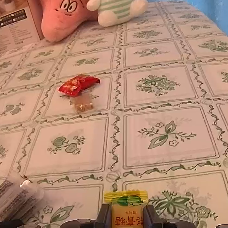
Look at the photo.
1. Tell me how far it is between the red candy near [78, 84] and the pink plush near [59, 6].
~30.0 cm
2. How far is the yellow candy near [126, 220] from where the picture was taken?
About 12.7 cm.
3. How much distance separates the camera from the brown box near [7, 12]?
51.3 cm from the camera.
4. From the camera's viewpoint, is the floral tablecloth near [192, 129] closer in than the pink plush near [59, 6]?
yes
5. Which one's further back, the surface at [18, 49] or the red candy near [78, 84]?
My answer is the surface at [18, 49].
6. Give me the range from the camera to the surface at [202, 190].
Approximately 17.4 cm.
